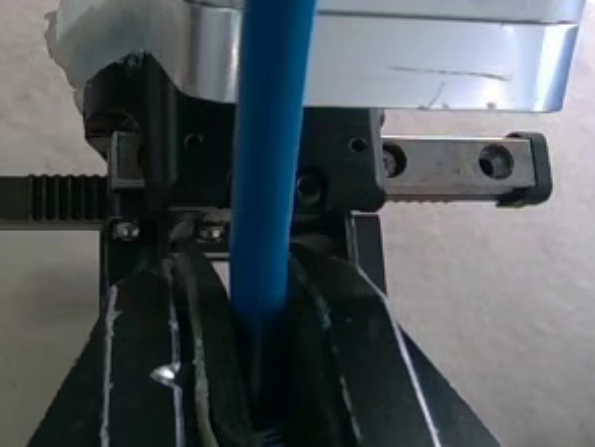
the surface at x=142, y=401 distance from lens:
0.065 m
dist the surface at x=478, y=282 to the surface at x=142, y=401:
0.138 m
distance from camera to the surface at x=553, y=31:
0.092 m
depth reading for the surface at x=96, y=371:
0.068 m
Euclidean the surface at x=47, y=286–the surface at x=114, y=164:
0.051 m
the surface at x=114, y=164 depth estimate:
0.136 m
